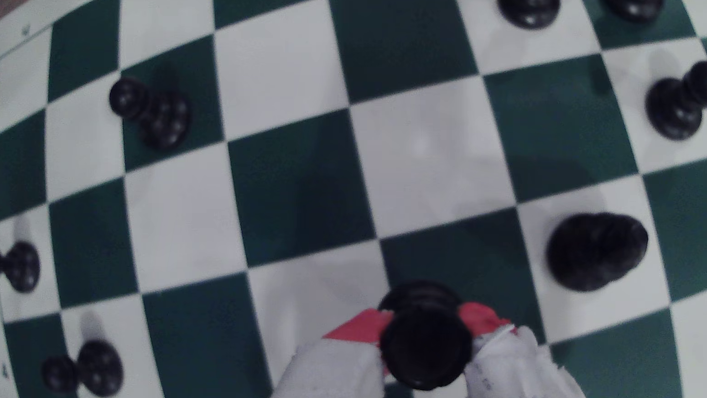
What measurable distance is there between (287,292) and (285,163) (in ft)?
0.116

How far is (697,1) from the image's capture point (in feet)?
0.467

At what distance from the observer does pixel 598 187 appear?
0.457 ft

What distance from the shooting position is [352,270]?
0.482 ft

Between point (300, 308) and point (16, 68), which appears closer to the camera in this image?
point (300, 308)

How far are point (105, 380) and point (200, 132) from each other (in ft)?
0.269

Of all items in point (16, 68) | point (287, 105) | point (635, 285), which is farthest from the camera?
point (16, 68)

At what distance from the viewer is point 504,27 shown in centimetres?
15.2

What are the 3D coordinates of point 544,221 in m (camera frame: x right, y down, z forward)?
(0.049, 0.006, 0.141)

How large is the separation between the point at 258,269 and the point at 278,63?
0.060 meters

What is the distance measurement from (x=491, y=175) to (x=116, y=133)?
117 millimetres

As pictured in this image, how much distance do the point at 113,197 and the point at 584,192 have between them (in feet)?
0.460

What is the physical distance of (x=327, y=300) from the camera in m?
0.147

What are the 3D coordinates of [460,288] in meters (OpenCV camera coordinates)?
(0.027, 0.023, 0.141)

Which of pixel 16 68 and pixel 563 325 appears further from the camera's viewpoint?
pixel 16 68

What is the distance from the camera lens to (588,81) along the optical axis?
0.145 meters

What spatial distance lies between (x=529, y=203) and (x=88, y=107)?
0.146m

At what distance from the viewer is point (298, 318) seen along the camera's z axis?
0.147 m

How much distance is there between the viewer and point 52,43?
0.181 meters

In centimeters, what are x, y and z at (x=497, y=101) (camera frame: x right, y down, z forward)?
(3.9, -2.7, 14.8)

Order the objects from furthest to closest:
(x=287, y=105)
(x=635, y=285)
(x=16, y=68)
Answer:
1. (x=16, y=68)
2. (x=287, y=105)
3. (x=635, y=285)

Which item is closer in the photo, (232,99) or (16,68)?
(232,99)

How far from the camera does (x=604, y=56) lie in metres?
0.145
